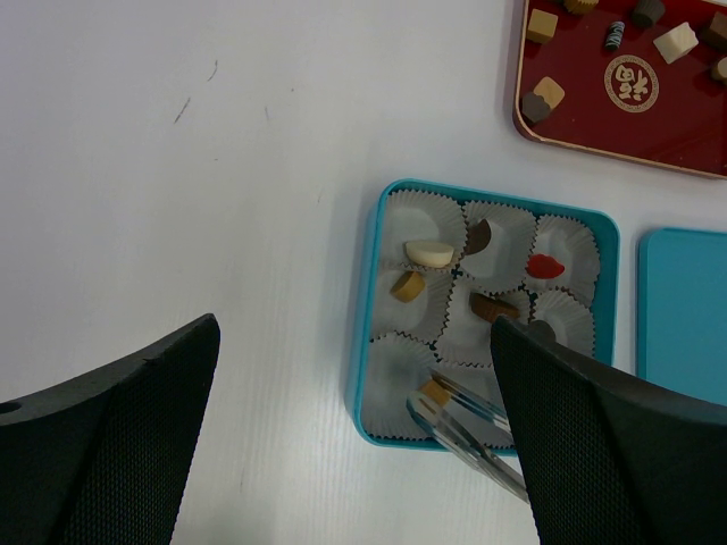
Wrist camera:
If the image is cropped to the columns between its right edge and the vacant crinkled paper cup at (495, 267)'s center, is the gold emblem's center inside the crop?
Yes
If a crop mistakenly cut the gold emblem out of the photo, which half was kept, left or right?
Left
If the photo is trimmed a little at a time from the bottom, which of the gold emblem or the vacant crinkled paper cup gets cut off first?
The vacant crinkled paper cup
Suppose the vacant crinkled paper cup and a cup placed at the exact middle of the image trade positions. Which way does the cup travel, right or left?
Right
